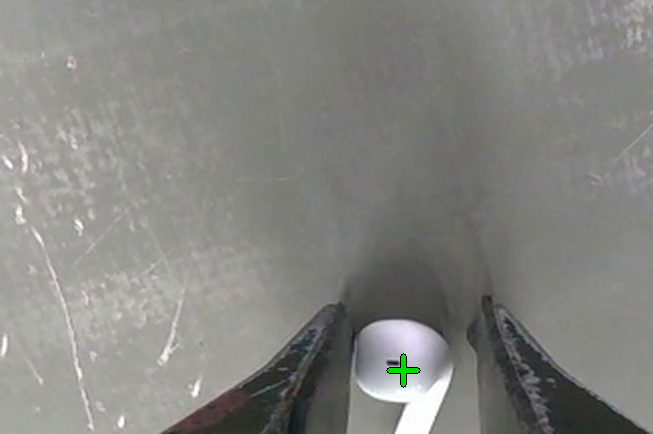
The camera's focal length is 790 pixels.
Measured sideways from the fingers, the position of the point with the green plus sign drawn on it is 2 millimetres left.
